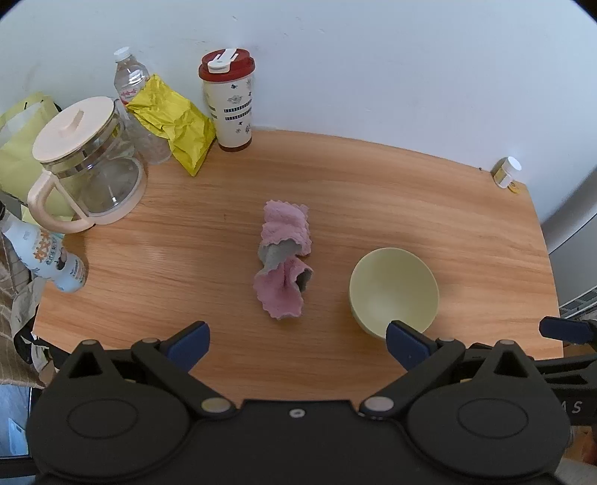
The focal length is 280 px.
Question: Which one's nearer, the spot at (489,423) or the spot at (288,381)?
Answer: The spot at (489,423).

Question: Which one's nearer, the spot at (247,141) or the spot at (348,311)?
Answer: The spot at (348,311).

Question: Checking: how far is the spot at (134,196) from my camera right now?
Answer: 42.0 cm.

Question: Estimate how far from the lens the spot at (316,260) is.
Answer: 40.5 cm.

